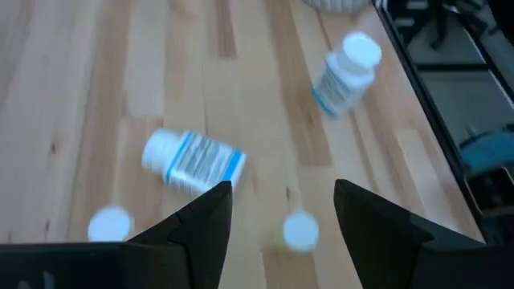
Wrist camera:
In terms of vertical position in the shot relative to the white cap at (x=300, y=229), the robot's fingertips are further up.
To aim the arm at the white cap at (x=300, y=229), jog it 1.9 cm right and 6.5 cm down.
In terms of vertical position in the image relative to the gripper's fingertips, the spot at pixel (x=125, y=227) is further down.
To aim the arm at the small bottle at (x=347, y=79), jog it 7.6 cm right and 3.1 cm up.
